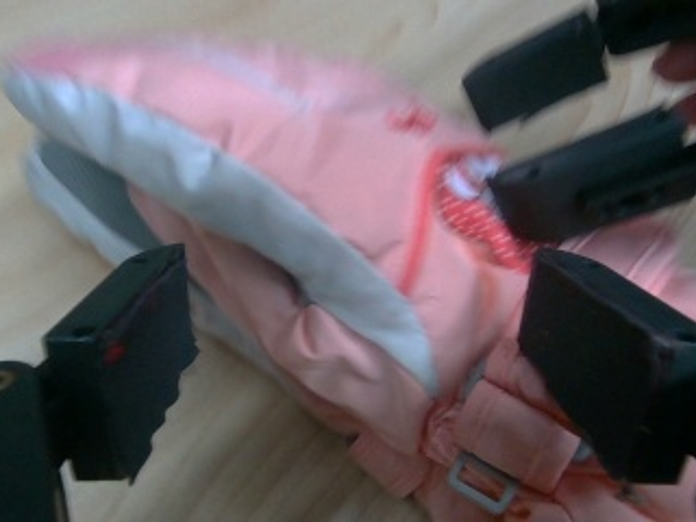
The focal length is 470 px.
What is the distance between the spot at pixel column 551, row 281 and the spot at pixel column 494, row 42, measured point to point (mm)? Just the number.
226
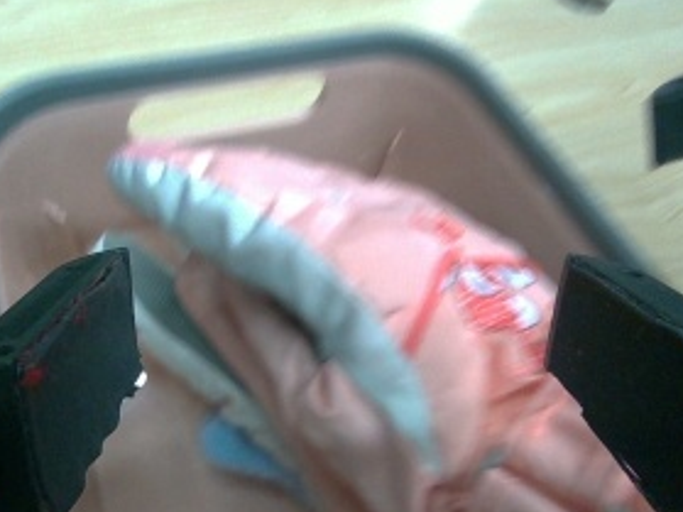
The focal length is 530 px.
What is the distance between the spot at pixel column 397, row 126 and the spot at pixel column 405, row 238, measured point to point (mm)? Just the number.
136
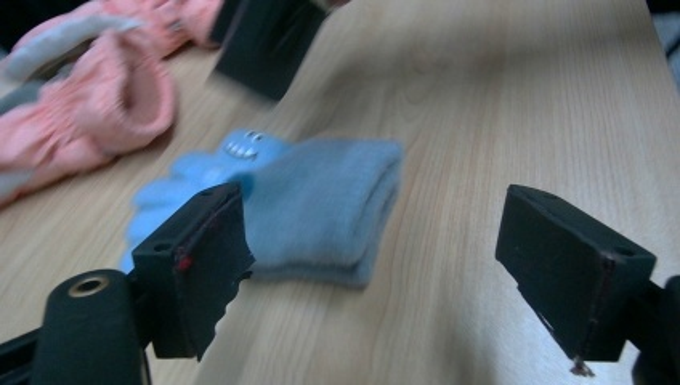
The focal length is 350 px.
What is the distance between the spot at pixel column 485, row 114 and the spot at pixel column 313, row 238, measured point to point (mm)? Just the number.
116
